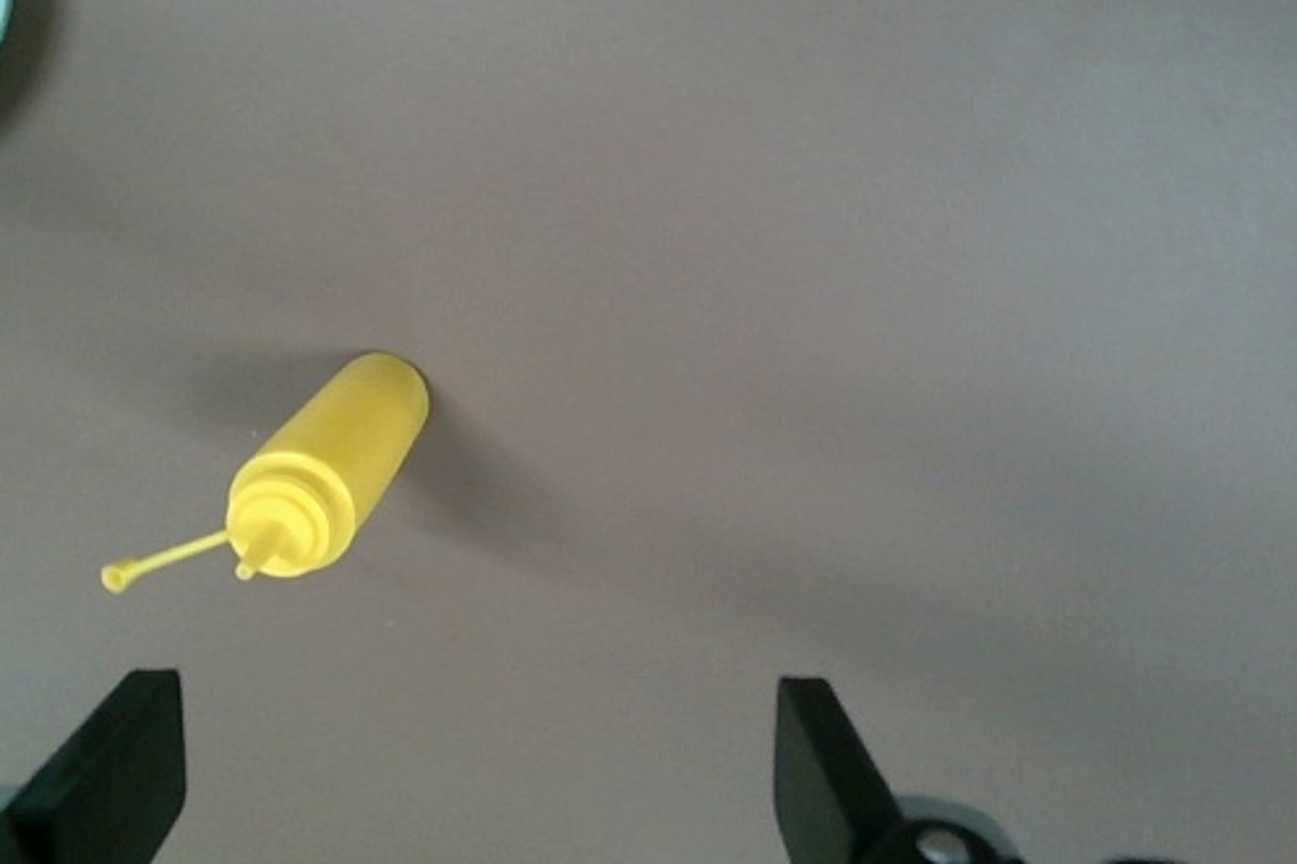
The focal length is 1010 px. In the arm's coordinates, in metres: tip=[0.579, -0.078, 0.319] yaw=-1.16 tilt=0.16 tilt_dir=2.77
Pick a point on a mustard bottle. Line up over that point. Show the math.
Mustard bottle: at (327, 463)
Where the gripper would land: (600, 301)
Offset right in the picture ≈ -0.091 m
Offset up in the picture ≈ -0.033 m
Picture right, in the arm's axes = (cos(yaw), sin(yaw)) = (cos(-1.16), sin(-1.16)) = (0.399, -0.917)
Picture up, in the arm's axes = (-sin(yaw), cos(yaw)) = (0.917, 0.399)
Move = offset right × picture right + offset up × picture up = -0.091 × (0.399, -0.917) + (-0.033) × (0.917, 0.399) = (-0.067, 0.070) m
Target = tip + move = (0.579, -0.078) + (-0.067, 0.070) = (0.512, -0.008) m
Distance to move = √((-0.067)² + 0.070²) = 0.097 m
Lined up to begin with (within 0.02 m)? 0.097 ≥ 0.02, so no
